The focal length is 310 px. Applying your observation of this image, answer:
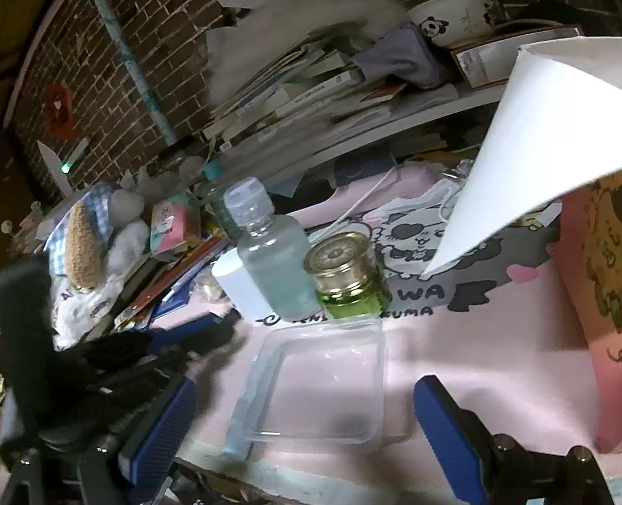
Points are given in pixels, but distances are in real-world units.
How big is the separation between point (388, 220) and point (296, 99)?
212mm

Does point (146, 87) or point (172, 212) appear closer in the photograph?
point (172, 212)

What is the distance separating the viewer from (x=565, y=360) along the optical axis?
0.110 m

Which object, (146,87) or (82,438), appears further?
(146,87)

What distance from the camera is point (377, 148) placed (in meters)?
0.369

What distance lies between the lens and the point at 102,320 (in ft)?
1.106

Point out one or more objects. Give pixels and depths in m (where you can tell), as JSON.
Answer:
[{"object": "green glass jar", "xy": [347, 281]}, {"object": "white cylinder", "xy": [233, 278], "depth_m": 0.229}, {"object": "clear plastic container", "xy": [322, 386]}]

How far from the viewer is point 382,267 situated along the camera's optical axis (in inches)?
9.43

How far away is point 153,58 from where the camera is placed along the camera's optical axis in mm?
664

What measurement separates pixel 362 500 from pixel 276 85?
442 millimetres

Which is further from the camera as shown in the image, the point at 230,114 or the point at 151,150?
the point at 151,150

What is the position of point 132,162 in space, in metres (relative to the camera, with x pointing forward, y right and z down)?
(0.915, -0.610, -0.333)

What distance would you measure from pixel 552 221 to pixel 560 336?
117mm

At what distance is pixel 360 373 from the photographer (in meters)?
0.165

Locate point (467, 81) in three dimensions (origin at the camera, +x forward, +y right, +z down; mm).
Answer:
(256, 160, -184)

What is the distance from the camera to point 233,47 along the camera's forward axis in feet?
1.500

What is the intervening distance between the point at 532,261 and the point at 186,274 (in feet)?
1.210

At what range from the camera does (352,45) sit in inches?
16.12
